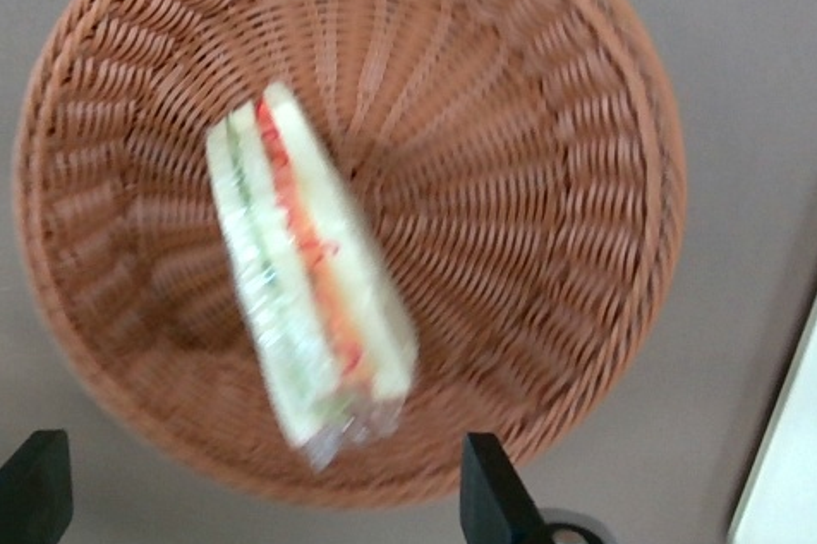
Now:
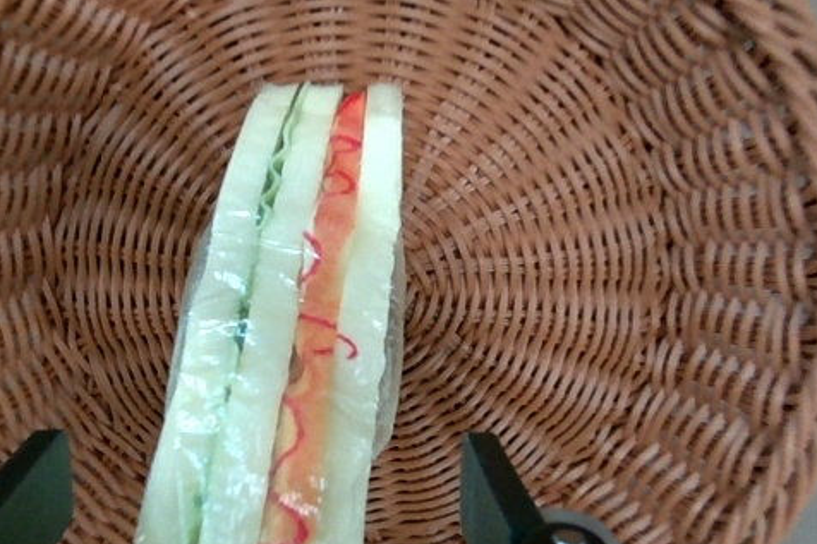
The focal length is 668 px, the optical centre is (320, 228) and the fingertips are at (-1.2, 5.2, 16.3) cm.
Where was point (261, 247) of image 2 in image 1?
[257, 224]
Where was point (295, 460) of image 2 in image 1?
[334, 321]
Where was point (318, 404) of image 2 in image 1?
[330, 286]
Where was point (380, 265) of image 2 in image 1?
[326, 191]
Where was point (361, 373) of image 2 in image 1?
[345, 257]
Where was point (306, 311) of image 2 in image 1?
[298, 243]
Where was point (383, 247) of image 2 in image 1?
[322, 182]
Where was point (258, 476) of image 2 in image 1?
[319, 340]
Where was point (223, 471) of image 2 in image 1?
[299, 348]
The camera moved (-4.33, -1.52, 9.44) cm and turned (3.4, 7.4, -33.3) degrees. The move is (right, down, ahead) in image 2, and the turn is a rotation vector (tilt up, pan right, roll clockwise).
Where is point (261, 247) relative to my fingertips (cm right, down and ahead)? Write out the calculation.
Match in image 1: (257, 224)
Lens distortion: small
Without the rotation = (257, 224) rotated by (-3.4, -7.4, 33.3) degrees = (175, 202)
Parallax in x = 175 - 261 = -86 px
Pixels from centre = 175 - 320 = -145 px
Depth = (focal length × move right - pixels from centre × move ahead) / parallax = (668 × (-4.33) - (-145) × 9.44) / (-86) = (-2892.44 - (-1368.8)) / (-86) = -1523.64 / (-86) = 17.7 cm
Right of the camera = (x - centre x) × depth / focal length = (261 - 320) × 17.7 / 668 = -1.6 cm
Down from the camera = (y - centre y) × depth / focal length = (247 - 228) × 17.7 / 668 = 0.5 cm
Offset = (right, down, depth) - fingertips = (-1.6, 0.5, 17.7) - (-1.2, 5.2, 16.3) = (-0.4, -4.7, 1.4) cm
Between the fingers? no
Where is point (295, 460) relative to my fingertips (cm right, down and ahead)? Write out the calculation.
Match in image 1: (334, 321)
Lens distortion: small
Without the rotation = (334, 321) rotated by (-3.4, -7.4, 33.3) degrees = (186, 328)
Parallax in y = 328 - 460 = -132 px
Pixels from centre = 328 - 228 = 100 px
Depth = (focal length × move down - pixels from centre × move ahead) / parallax = (668 × (-1.52) - 100 × 9.44) / (-132) = (-1015.36 - 944) / (-132) = -1959.36 / (-132) = 14.8 cm
Right of the camera = (x - centre x) × depth / focal length = (295 - 320) × 14.8 / 668 = -0.6 cm
Down from the camera = (y - centre y) × depth / focal length = (460 - 228) × 14.8 / 668 = 5.1 cm
Offset = (right, down, depth) - fingertips = (-0.6, 5.1, 14.8) - (-1.2, 5.2, 16.3) = (0.6, -0.1, -1.5) cm
Between the fingers? yes
